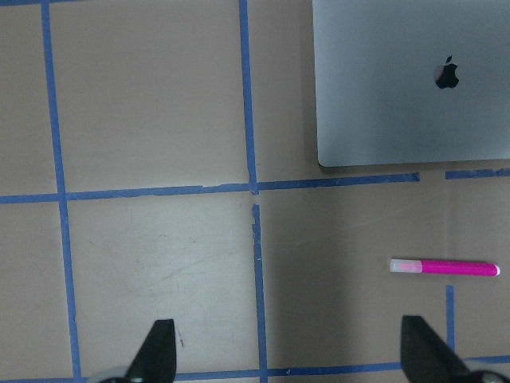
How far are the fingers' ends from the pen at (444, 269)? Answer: Distance from the fingertips to the pen at (444, 269): 37.3 cm.
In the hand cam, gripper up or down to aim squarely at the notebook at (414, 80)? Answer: Seen from the hand camera, aiming at the notebook at (414, 80) calls for a shift up.
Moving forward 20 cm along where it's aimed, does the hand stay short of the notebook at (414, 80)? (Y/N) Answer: Y
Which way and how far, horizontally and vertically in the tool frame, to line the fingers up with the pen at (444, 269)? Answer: Aligning the claw with the pen at (444, 269) in the gripper frame takes 21.8 cm right and 7.1 cm down.
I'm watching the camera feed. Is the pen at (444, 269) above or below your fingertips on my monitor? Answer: In the photo, the pen at (444, 269) is above the fingertips.
